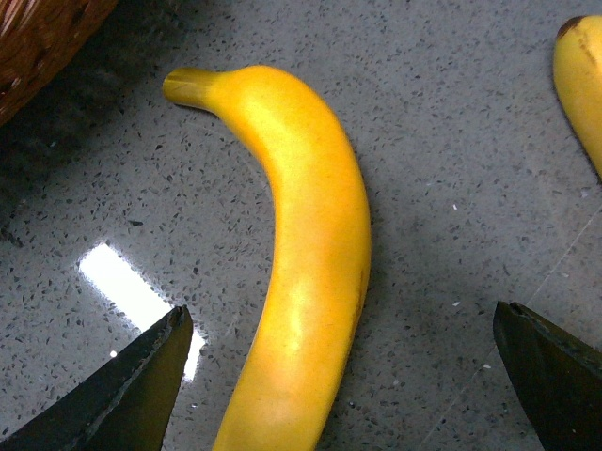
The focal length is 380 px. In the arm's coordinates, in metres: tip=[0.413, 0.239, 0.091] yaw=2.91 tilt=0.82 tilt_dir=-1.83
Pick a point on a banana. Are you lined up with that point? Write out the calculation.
Banana: at (311, 235)
Where the gripper would land if lowered vertically: (321, 319)
Offset right in the image ≈ -0.004 m
Offset up in the image ≈ 0.029 m
Image right, in the arm's axes = (cos(yaw), sin(yaw)) = (cos(2.91), sin(2.91)) = (-0.973, 0.230)
Image up, in the arm's axes = (-sin(yaw), cos(yaw)) = (-0.230, -0.973)
Move = offset right · image right + offset up · image up = -0.004 · (-0.973, 0.230) + 0.029 · (-0.230, -0.973) = (-0.003, -0.029) m
Goal = tip + move = (0.413, 0.239) + (-0.003, -0.029) = (0.410, 0.210) m
Length of the move = √((-0.003)² + (-0.029)²) = 0.029 m
Lined up (within 0.02 m)? 0.029 ≥ 0.02, so no
